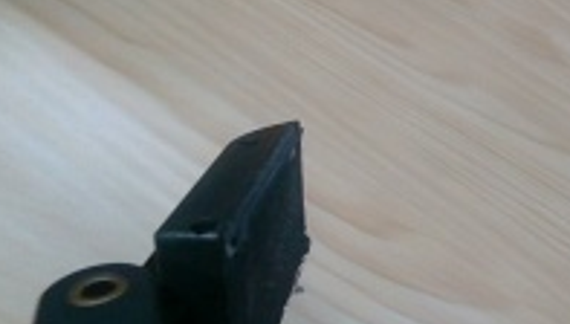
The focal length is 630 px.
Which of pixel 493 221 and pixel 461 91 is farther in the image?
pixel 461 91

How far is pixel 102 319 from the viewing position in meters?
0.067

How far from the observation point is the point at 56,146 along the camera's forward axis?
0.785ft

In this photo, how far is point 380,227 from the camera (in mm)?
250

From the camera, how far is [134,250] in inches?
8.80

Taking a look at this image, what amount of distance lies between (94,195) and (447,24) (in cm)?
20.1

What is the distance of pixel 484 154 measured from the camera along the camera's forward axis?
28.5 cm

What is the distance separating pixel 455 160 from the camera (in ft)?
0.914

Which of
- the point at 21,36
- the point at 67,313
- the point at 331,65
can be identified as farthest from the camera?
the point at 331,65

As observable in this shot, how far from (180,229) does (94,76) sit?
0.659 feet

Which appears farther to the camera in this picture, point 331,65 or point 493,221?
point 331,65

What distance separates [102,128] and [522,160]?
7.24 inches

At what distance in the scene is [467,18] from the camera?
1.112ft

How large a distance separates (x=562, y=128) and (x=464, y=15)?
0.278 feet

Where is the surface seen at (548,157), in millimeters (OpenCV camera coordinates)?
(130, -2, 294)

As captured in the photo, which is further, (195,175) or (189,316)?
(195,175)

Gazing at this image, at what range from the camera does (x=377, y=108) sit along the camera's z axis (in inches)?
11.23

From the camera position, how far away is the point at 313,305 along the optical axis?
0.226 metres

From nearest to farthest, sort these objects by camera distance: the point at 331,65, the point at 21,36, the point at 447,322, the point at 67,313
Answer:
the point at 67,313, the point at 447,322, the point at 21,36, the point at 331,65

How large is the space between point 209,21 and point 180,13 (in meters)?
0.013

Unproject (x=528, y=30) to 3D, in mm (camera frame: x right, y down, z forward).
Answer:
(142, -77, 348)

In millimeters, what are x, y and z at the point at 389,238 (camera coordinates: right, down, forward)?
(42, 30, 248)
